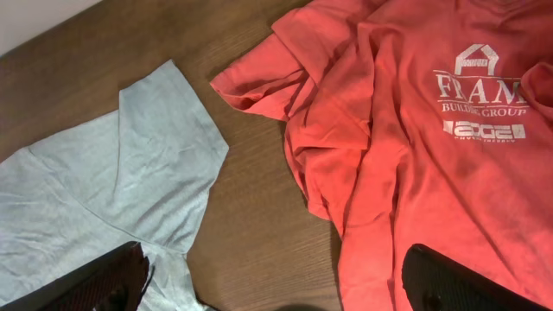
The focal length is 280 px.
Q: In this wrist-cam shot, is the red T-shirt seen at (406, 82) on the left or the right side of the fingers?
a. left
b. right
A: b. right
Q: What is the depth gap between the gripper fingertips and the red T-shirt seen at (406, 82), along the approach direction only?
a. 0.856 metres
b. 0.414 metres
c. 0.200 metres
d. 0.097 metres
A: c. 0.200 metres
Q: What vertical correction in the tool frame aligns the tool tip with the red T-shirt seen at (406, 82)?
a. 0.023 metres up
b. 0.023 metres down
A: a. 0.023 metres up
